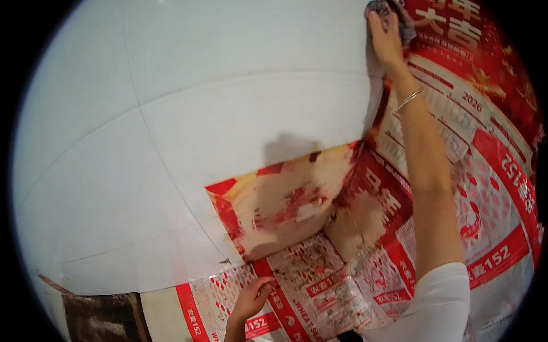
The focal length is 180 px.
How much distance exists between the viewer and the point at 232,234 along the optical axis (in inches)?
19.10

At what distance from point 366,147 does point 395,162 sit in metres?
0.099

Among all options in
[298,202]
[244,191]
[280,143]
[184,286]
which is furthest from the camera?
[184,286]

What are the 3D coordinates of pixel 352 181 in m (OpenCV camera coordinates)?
(0.236, -0.002, 0.554)

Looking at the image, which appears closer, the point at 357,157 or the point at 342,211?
the point at 357,157

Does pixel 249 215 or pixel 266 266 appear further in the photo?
pixel 266 266

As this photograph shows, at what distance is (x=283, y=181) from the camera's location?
16.20 inches

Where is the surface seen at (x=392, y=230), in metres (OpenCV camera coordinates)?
(0.322, 0.141, 0.421)

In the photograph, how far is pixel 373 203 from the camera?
47.8 centimetres

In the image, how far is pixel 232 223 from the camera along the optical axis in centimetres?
44.2

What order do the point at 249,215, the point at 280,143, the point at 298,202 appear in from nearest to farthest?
1. the point at 280,143
2. the point at 249,215
3. the point at 298,202

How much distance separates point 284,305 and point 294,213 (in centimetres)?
43.0

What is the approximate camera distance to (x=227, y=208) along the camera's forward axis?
38.7 cm

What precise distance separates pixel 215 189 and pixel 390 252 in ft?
1.666

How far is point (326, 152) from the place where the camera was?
0.408m

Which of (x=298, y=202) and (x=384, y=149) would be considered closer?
(x=384, y=149)

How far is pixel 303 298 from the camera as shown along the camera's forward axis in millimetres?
633

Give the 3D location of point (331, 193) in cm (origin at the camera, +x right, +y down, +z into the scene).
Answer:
(17.3, 4.2, 58.9)

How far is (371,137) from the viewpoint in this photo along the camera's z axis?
0.414 m

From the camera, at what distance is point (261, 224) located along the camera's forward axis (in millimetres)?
512

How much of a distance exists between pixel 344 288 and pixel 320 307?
0.142 metres

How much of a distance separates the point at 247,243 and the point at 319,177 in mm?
328

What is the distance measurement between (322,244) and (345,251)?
0.432ft
